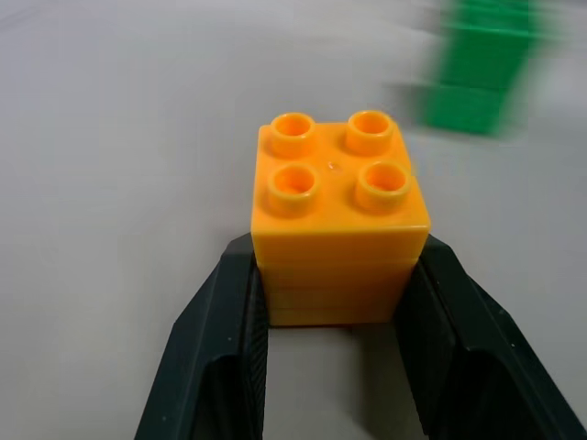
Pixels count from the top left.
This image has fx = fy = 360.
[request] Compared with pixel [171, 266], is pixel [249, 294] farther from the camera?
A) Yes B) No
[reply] B) No
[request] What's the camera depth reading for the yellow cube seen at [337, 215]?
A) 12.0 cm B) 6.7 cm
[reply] B) 6.7 cm
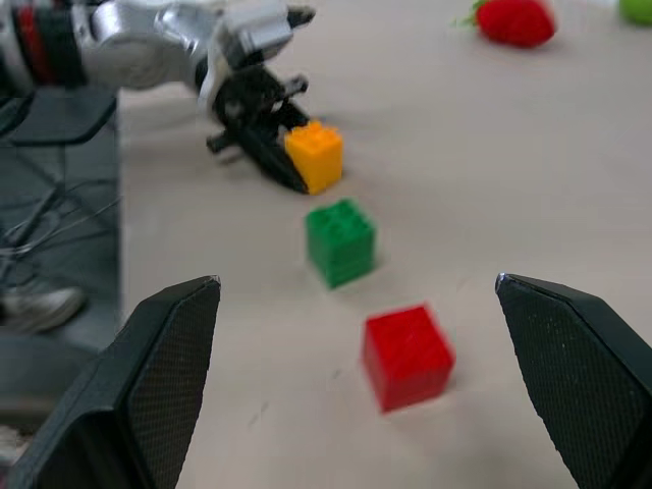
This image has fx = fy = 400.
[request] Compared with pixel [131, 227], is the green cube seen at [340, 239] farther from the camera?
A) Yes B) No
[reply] B) No
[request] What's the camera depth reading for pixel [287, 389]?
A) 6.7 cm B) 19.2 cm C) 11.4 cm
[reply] B) 19.2 cm
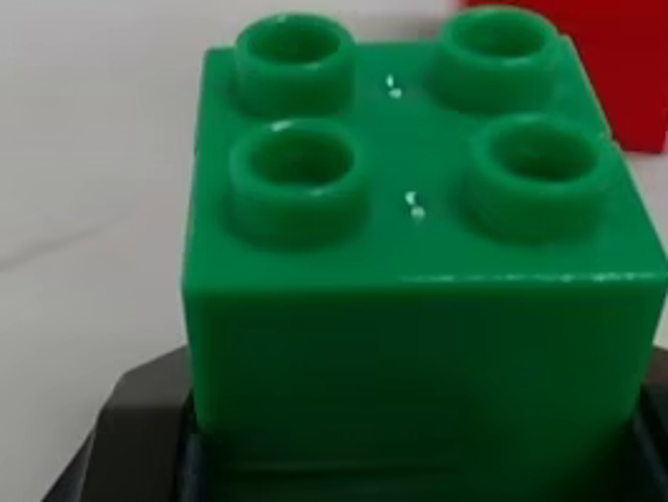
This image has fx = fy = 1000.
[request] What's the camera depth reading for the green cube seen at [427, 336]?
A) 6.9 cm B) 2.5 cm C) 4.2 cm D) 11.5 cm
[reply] A) 6.9 cm
